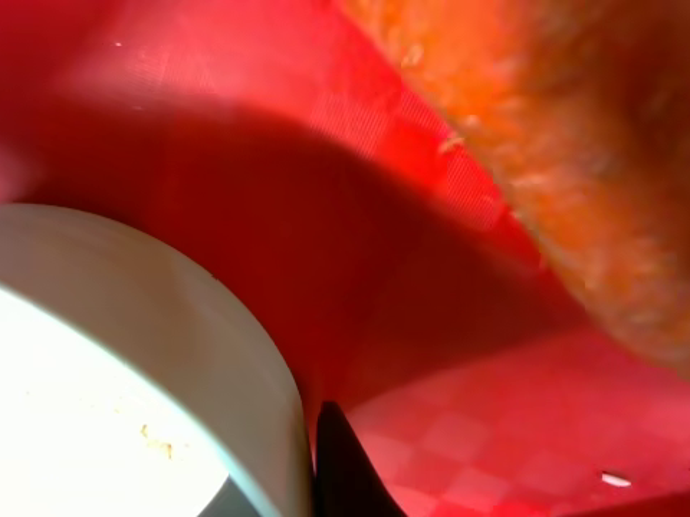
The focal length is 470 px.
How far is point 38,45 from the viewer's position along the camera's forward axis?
7.2cm

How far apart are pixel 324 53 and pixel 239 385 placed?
54mm

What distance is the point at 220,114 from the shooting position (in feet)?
0.25

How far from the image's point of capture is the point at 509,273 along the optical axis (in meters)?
0.09

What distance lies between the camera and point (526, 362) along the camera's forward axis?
96mm

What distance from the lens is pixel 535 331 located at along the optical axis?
0.09m

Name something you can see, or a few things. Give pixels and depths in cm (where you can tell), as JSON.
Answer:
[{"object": "bowl wall", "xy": [210, 345], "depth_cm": 7.3}, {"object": "orange carrot", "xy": [597, 160]}]

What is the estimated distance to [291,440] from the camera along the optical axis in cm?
7.7

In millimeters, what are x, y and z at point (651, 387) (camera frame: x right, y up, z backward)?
(62, -26, -99)

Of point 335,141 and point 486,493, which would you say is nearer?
point 335,141

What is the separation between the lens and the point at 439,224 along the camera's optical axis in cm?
8.5

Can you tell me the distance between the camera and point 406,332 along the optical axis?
0.09 meters

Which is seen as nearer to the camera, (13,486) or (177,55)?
(177,55)

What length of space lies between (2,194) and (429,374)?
0.09 m

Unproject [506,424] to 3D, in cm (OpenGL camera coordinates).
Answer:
(3.5, -3.6, -10.3)
